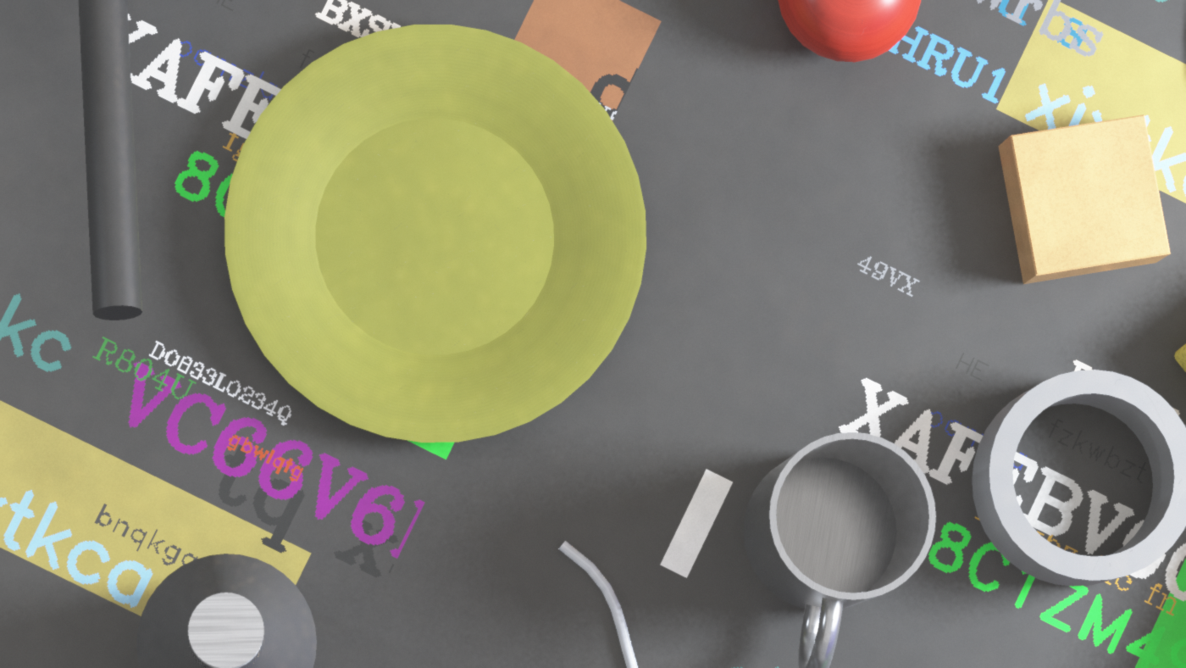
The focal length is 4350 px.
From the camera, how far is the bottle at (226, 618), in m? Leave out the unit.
1.73
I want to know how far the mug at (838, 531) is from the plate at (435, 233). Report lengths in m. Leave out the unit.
0.24
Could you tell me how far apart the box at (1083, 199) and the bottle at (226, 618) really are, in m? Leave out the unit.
0.53
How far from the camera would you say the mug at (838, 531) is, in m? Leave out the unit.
2.05
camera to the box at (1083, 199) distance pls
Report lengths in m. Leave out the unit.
2.05
